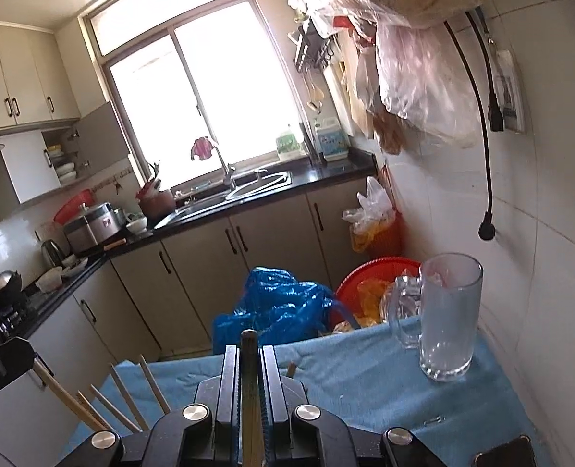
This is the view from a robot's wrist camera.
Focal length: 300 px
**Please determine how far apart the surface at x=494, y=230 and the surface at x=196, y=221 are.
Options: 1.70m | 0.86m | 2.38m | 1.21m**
1.21m

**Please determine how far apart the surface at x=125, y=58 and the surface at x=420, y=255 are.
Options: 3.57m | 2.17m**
2.17m

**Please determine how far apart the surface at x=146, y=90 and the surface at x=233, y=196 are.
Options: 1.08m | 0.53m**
1.08m

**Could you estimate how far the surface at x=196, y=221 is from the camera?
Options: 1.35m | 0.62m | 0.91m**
1.35m

